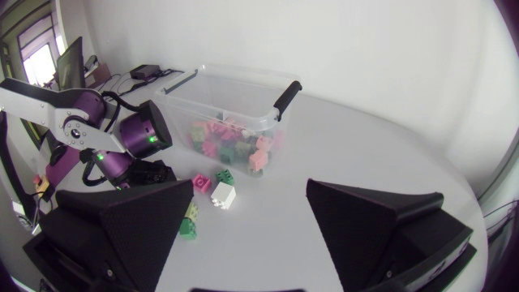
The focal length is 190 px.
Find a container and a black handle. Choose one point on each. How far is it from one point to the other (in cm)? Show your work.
Container: pixel (224, 102), depth ≈ 50.7 cm
Black handle: pixel (281, 104), depth ≈ 28.1 cm
Gap in the image plane ≈ 13.2 cm
Depth gap = 50.7 − 28.1 = 22.6 cm
Straight-line distance = √(gap in the image plane² + depth gap²) = √(13.2² + 22.6²) = 26.2 cm
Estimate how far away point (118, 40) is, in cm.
113.9
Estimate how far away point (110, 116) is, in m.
0.216
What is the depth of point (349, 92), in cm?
56.6
